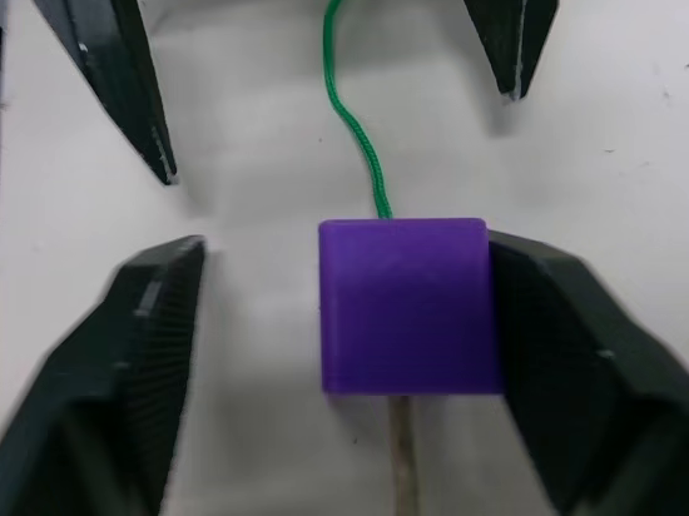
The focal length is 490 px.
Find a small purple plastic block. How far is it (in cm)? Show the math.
Pixel: (406, 283)
Opposite edges: (408, 220), (412, 394)
Span in pixels = √((412 − 408)² + (394 − 220)²) = 174 px
Actual span ≈ 2.9 cm
Depth = focal length × actual span ÷ span in pixels = 490 × 2.9 ÷ 174 = 8.2 cm
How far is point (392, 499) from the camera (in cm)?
9.0
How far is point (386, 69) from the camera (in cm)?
12.2
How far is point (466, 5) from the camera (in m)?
0.115
